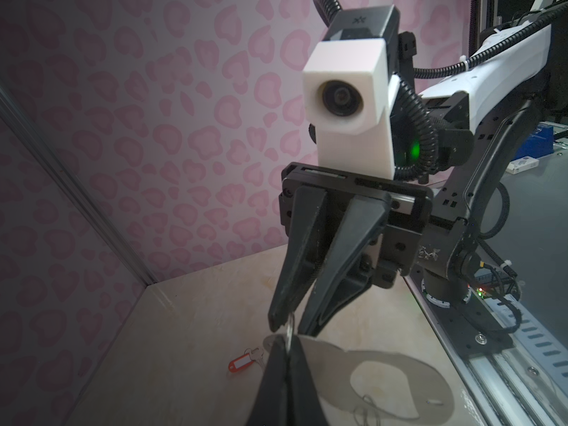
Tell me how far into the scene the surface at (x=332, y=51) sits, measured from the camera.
100 millimeters
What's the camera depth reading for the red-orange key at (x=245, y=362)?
432 millimeters
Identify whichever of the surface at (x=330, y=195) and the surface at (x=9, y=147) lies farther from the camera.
the surface at (x=9, y=147)
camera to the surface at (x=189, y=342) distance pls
525 millimeters
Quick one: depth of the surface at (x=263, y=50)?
530 millimeters
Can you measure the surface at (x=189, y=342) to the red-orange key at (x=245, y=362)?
167 millimeters
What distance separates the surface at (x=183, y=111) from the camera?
579 millimeters
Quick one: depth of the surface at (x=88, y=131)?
589 millimeters
